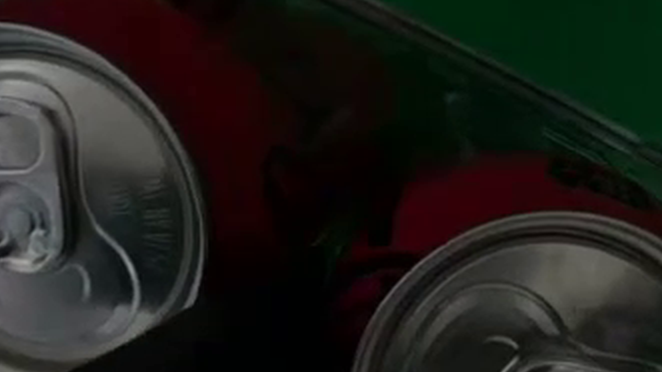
For this image, determine the depth of the point at (x=59, y=195). I need it in centimetres.
9.5 cm

How far is it from the point at (x=621, y=93) over to the point at (x=75, y=267) in centimetres?
16.0 cm

camera distance: the point at (x=651, y=65) less than the point at (x=75, y=267)? (Y/N)
N

How much distance lies between the point at (x=595, y=303) and the point at (x=651, y=65), point to point in centimetres?
13.0 cm

